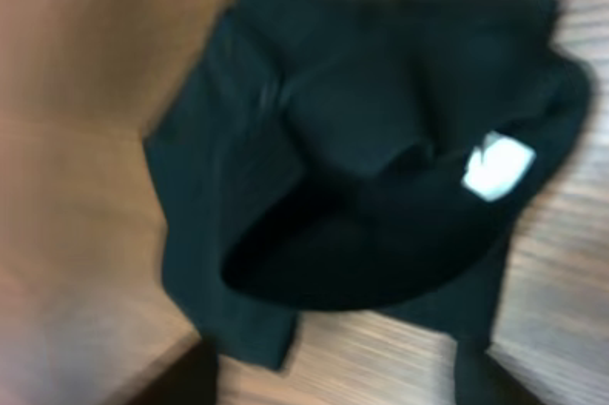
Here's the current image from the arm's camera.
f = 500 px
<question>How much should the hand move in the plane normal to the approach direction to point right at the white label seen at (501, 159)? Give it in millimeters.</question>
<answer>It's 87mm to the right and 31mm down in the gripper's frame.</answer>
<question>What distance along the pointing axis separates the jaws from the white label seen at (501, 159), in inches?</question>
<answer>Around 6.8in forward.</answer>
